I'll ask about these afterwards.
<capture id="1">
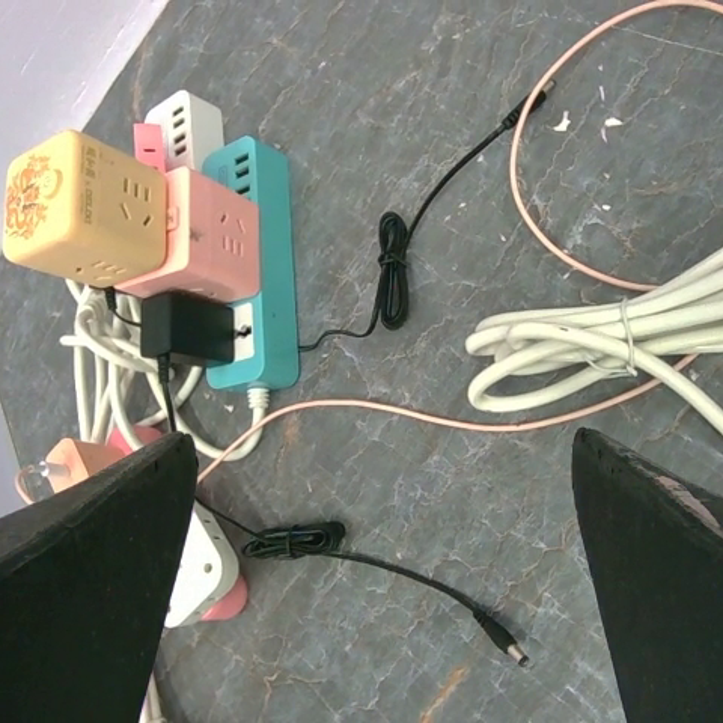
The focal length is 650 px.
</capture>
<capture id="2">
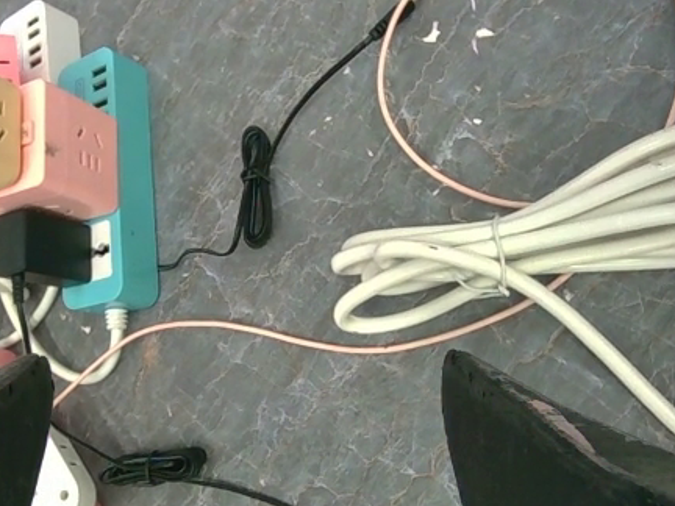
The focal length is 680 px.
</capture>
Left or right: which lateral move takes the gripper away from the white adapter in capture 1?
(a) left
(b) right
b
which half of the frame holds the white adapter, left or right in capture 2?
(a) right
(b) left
b
